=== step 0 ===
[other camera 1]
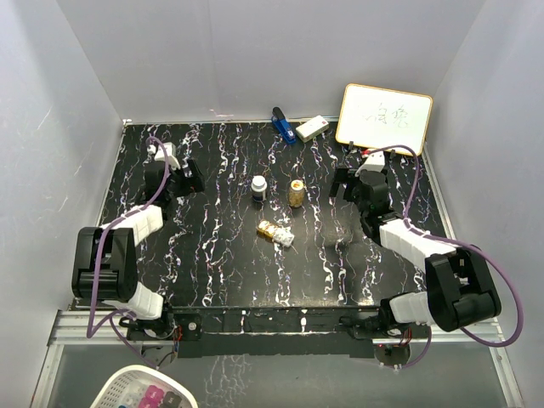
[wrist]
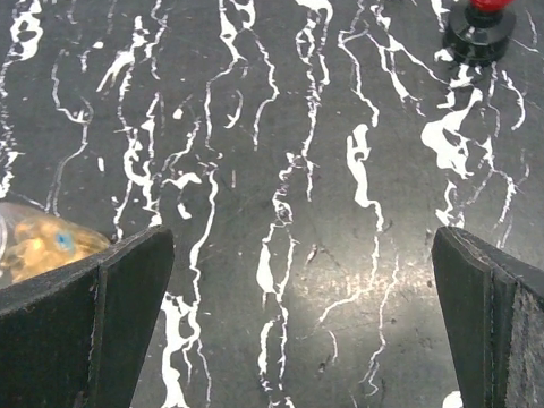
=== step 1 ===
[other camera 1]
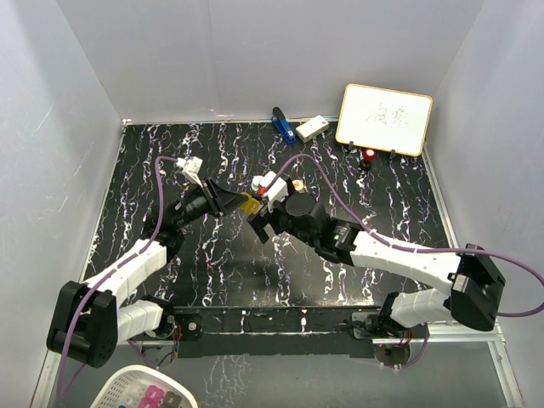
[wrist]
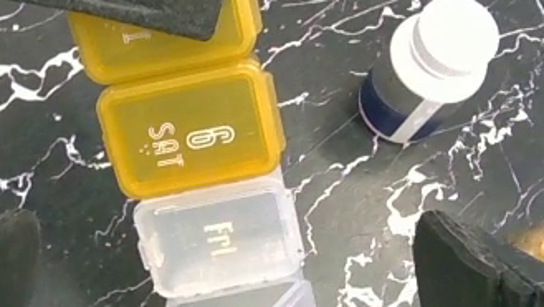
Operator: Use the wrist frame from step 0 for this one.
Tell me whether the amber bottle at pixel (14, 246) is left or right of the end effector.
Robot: Left, no doubt.
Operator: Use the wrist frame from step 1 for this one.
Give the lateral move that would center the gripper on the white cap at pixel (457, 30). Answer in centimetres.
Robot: Maybe 10 cm to the right.
